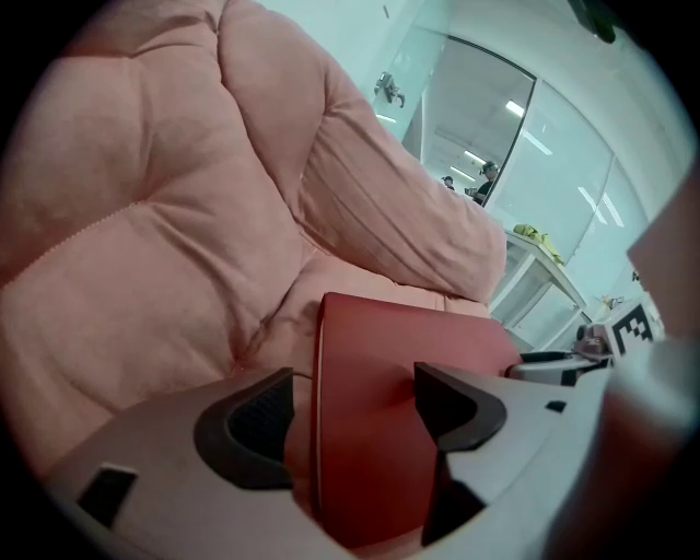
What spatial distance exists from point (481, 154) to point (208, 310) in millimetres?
5526

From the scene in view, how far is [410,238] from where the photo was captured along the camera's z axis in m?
0.188

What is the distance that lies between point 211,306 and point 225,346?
0.032m

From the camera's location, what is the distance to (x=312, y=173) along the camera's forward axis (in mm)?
173

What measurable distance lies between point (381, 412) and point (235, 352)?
11.7cm

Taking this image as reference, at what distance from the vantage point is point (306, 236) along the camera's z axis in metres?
0.198

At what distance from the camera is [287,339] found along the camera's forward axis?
137mm

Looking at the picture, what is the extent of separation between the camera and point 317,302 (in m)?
0.165

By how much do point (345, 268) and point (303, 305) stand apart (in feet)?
0.241

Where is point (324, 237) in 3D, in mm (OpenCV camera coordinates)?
(-33, -55, 200)

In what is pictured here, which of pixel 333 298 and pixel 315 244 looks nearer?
pixel 333 298

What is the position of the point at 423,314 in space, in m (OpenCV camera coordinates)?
(0.069, 0.031, 0.146)

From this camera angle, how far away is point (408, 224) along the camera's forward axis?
0.183m

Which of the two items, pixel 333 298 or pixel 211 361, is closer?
pixel 211 361

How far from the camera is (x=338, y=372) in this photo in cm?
10.1

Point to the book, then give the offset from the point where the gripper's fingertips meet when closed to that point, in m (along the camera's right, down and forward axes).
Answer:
(377, 350), offset (0.012, -0.003, 0.005)

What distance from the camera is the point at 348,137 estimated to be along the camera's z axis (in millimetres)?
159

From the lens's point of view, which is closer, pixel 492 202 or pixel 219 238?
pixel 219 238
